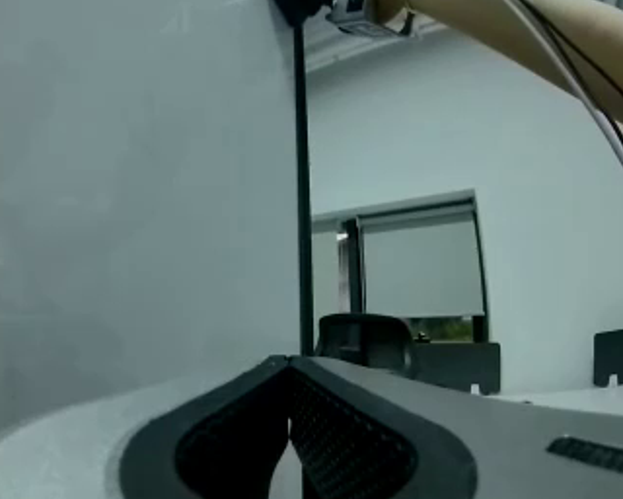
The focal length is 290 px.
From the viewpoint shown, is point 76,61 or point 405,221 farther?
point 405,221

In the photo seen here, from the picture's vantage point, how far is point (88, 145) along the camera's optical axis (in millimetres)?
109

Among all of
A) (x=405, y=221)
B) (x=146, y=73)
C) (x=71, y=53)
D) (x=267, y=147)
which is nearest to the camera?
(x=71, y=53)

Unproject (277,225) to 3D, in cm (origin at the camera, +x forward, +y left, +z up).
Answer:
(24.7, 2.9, 2.1)

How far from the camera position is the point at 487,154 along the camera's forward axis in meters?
1.436

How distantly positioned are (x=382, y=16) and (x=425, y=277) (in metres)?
1.607

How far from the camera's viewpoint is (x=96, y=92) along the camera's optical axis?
109mm

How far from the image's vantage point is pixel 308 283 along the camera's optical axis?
11.20 inches

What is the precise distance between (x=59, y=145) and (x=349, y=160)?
1.819m

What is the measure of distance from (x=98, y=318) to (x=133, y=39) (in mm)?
154

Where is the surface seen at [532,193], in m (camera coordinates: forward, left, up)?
(1.328, -1.151, 0.260)

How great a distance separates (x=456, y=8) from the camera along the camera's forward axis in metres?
0.193

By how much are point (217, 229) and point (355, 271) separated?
1.734 metres

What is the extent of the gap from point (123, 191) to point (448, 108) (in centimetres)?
185.1

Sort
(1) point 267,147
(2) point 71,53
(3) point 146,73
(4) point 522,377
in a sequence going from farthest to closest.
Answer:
(4) point 522,377 → (1) point 267,147 → (3) point 146,73 → (2) point 71,53

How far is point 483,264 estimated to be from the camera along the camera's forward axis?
143.9 cm

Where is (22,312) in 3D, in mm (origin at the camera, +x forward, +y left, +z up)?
(89, 119, -30)

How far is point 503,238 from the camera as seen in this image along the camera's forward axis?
138.2 centimetres

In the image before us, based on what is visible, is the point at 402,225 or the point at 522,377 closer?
the point at 522,377

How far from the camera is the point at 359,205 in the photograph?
175.8 cm

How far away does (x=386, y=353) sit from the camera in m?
0.800

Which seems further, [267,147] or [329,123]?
[329,123]

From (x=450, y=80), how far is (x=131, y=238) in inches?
77.18
